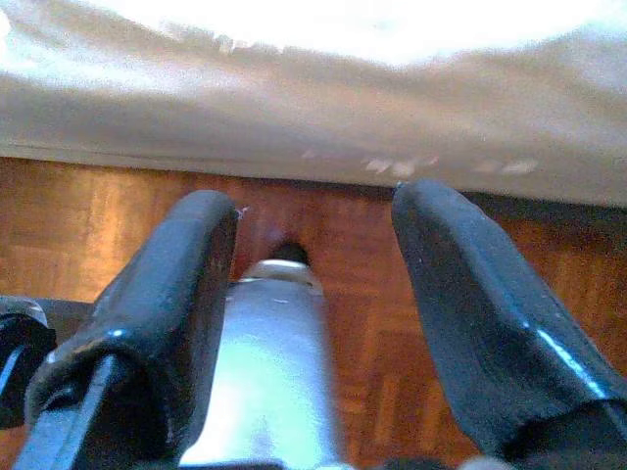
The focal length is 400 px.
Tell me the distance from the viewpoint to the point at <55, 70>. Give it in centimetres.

25.2 cm

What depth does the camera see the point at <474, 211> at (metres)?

0.074 m

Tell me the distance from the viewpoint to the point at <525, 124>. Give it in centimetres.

26.2 cm

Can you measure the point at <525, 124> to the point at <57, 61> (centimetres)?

30.6 cm

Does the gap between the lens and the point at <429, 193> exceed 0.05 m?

yep

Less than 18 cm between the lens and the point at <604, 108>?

nope

